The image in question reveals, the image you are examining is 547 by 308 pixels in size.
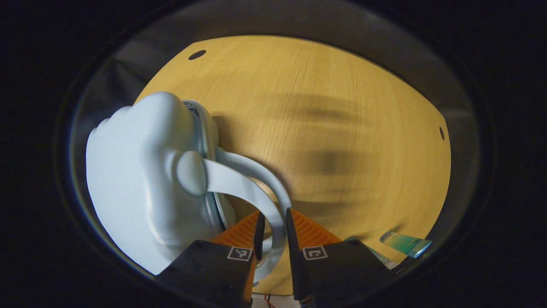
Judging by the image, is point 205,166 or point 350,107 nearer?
point 205,166

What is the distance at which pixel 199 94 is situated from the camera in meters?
0.203

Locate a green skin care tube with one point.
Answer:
(404,243)

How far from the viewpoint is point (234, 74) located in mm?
202

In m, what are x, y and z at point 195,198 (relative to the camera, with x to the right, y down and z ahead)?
(-0.063, 0.038, 0.092)

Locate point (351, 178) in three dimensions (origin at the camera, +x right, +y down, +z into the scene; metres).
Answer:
(0.114, 0.036, 0.174)

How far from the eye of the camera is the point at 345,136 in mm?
179

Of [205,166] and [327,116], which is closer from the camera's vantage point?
[205,166]

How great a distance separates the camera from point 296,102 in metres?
0.188

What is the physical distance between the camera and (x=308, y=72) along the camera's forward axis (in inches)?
7.58

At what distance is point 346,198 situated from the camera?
17.3 cm

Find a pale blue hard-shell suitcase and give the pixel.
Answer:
[136,179]

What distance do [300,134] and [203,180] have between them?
13.9 centimetres

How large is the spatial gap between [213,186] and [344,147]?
17.5cm

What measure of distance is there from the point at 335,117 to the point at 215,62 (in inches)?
10.91

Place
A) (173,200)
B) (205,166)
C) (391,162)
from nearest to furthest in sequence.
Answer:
(173,200) → (205,166) → (391,162)

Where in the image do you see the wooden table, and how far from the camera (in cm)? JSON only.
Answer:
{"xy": [325, 107], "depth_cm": 18.5}

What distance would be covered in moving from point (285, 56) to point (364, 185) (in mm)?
299

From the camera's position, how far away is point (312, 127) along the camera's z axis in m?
0.183

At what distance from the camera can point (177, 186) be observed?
0.256ft
